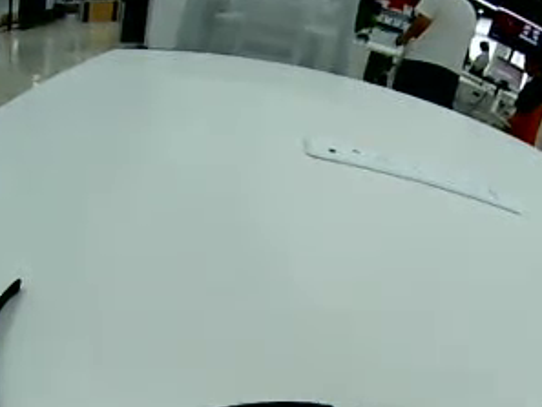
more distant: the spot at pixel x=378, y=0 or the spot at pixel x=497, y=117:
the spot at pixel x=378, y=0
the spot at pixel x=533, y=154 camera distance:
85.3 cm
camera range to the spot at pixel x=241, y=15:
98.9 cm
the spot at pixel x=86, y=99 camera depth:
50.0 cm
measured depth of the spot at pixel x=342, y=88:
78.5 cm
the spot at pixel x=433, y=110 distance from viewpoint:
86.3 cm
estimated 3D distance, the spot at pixel x=86, y=99 to the spot at pixel x=433, y=110:
73.9 cm
